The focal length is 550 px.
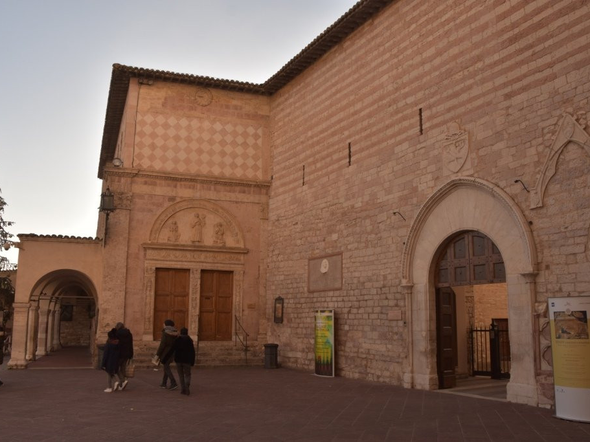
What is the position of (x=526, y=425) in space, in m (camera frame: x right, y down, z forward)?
(3.09, 2.73, 7.31)

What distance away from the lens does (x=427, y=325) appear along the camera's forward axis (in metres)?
11.3

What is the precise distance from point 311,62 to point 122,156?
21.1 ft

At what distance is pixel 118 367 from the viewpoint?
1066 cm

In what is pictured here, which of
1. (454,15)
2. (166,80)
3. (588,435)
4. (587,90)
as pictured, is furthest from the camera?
(166,80)

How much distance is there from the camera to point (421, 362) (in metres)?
11.3

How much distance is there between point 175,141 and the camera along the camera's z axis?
17.3 metres

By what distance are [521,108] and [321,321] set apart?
7.14 metres

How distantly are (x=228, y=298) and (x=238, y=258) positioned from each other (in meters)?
1.27

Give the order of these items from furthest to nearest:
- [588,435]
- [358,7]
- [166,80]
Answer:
1. [166,80]
2. [358,7]
3. [588,435]

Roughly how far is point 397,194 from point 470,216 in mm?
2183

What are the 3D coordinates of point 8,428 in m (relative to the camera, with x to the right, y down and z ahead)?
(-3.67, 2.65, 6.99)

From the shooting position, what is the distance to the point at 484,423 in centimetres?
751

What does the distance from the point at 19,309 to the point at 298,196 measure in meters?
8.57

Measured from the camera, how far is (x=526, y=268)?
30.2ft

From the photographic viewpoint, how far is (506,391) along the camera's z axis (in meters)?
10.7

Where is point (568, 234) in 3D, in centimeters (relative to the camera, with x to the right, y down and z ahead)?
(431, 21, 864)

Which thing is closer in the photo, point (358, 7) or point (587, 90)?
point (587, 90)

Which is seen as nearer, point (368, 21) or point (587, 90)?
point (587, 90)

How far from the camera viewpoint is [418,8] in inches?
486

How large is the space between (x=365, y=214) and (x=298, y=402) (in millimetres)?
5336

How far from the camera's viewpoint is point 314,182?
15.5 meters

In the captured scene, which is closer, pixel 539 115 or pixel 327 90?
pixel 539 115
